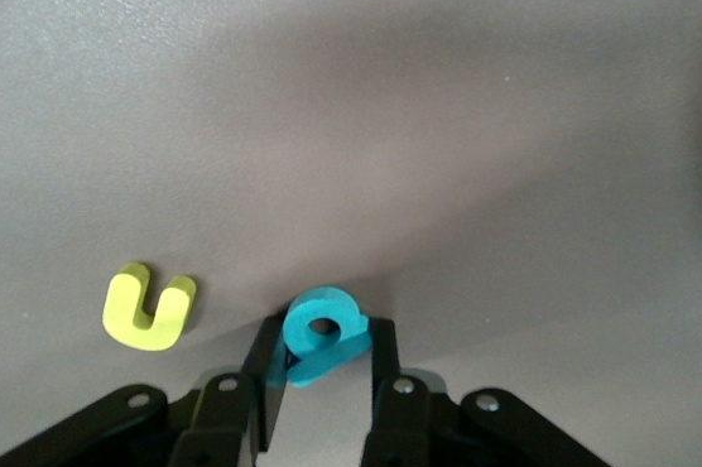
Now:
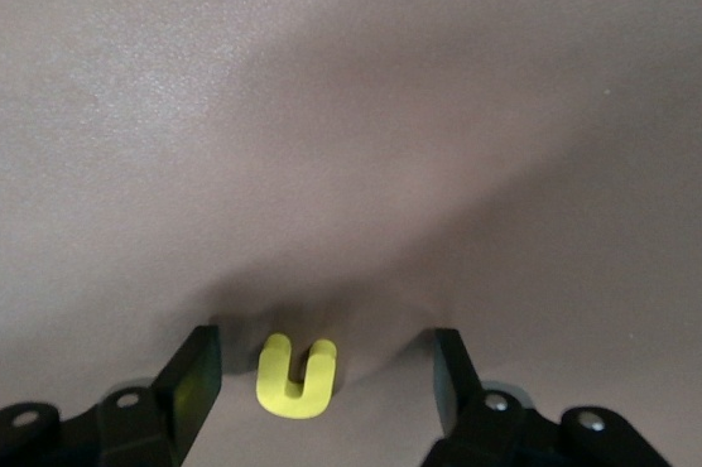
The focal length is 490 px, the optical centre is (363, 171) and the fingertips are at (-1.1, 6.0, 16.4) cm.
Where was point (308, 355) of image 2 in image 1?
[164, 288]
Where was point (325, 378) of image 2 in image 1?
[176, 313]
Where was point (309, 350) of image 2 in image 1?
[167, 284]
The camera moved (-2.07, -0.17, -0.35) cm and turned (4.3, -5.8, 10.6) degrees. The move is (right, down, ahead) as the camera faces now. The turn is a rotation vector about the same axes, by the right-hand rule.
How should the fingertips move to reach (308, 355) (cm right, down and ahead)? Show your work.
In image 1: (164, 288)
Lens distortion: small
Corrected for the turn = (164, 288) rotated by (-4.3, 5.8, -10.6) degrees = (243, 353)
Parallax in x = 243 - 308 = -65 px
Pixels from centre = 243 - 363 = -120 px
Depth = (focal length × move right - pixels from centre × move ahead) / parallax = (490 × (-2.07) - (-120) × (-0.35)) / (-65) = (-1014.3 - 42) / (-65) = -1056.3 / (-65) = 16.3 cm
Right of the camera = (x - centre x) × depth / focal length = (308 - 363) × 16.3 / 490 = -1.8 cm
Down from the camera = (y - centre y) × depth / focal length = (355 - 171) × 16.3 / 490 = 6.1 cm
From the fingertips = (right, down, depth) - fingertips = (-1.8, 6.1, 16.3) - (-1.1, 6.0, 16.4) = (-0.7, 0.1, -0.1) cm
Between the fingers? yes
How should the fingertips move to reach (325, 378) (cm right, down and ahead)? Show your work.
In image 1: (176, 313)
Lens distortion: small
Corrected for the turn = (176, 313) rotated by (-4.3, 5.8, -10.6) degrees = (259, 376)
Parallax in x = 259 - 325 = -66 px
Pixels from centre = 259 - 363 = -104 px
Depth = (focal length × move right - pixels from centre × move ahead) / parallax = (490 × (-2.07) - (-104) × (-0.35)) / (-66) = (-1014.3 - 36.4) / (-66) = -1050.7 / (-66) = 15.9 cm
Right of the camera = (x - centre x) × depth / focal length = (325 - 363) × 15.9 / 490 = -1.2 cm
Down from the camera = (y - centre y) × depth / focal length = (378 - 171) × 15.9 / 490 = 6.7 cm
From the fingertips = (right, down, depth) - fingertips = (-1.2, 6.7, 15.9) - (-1.1, 6.0, 16.4) = (-0.1, 0.7, -0.5) cm
Between the fingers? yes
